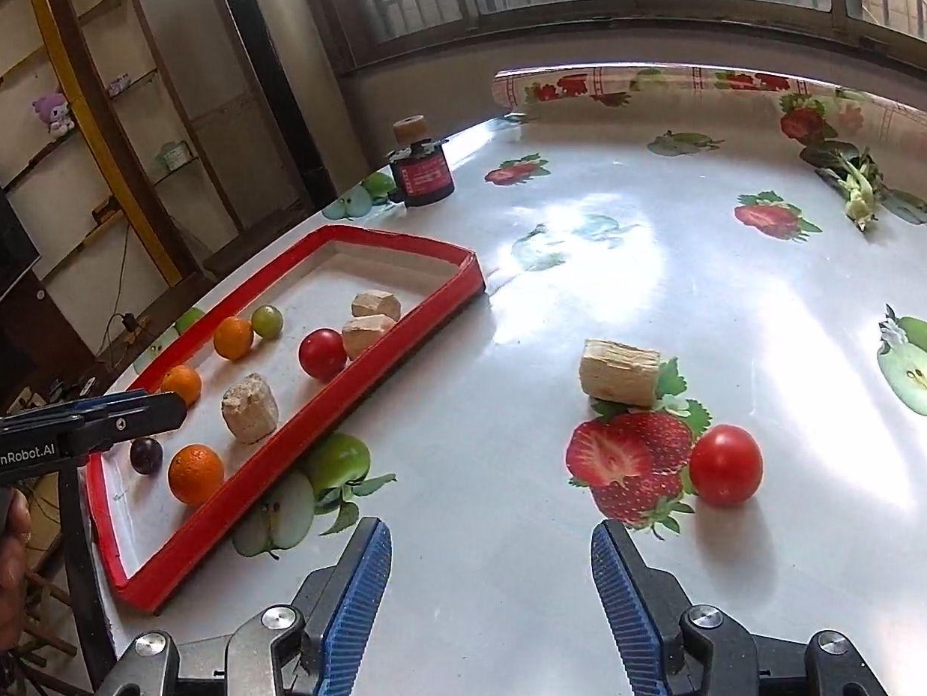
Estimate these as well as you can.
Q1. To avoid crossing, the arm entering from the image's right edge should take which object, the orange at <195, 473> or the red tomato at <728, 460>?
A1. the red tomato

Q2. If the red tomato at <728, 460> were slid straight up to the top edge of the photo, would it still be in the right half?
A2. yes

